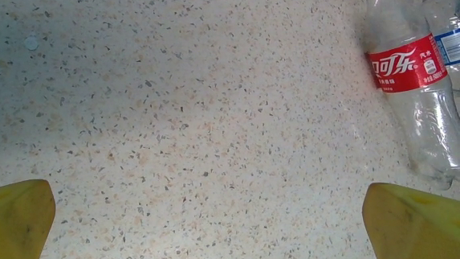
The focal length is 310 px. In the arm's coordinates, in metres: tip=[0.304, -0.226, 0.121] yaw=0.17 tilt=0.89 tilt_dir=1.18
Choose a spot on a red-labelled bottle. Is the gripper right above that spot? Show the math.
Red-labelled bottle: at (405, 70)
Going straight down, the gripper lands at: (105, 180)
Offset right in the picture: about 0.274 m
Offset up in the picture: about 0.100 m
Picture right, in the arm's axes = (cos(yaw), sin(yaw)) = (cos(0.17), sin(0.17)) = (0.986, 0.169)
Picture up, in the arm's axes = (-sin(yaw), cos(yaw)) = (-0.169, 0.986)
Move = offset right * picture right + offset up * picture up = 0.274 * (0.986, 0.169) + 0.100 * (-0.169, 0.986) = (0.253, 0.145) m
New position = tip + move = (0.304, -0.226) + (0.253, 0.145) = (0.557, -0.081) m
Distance to move = sqrt(0.253^2 + 0.145^2) = 0.292 m
Lined up (within 0.02 m)? 0.292 >= 0.02, so no
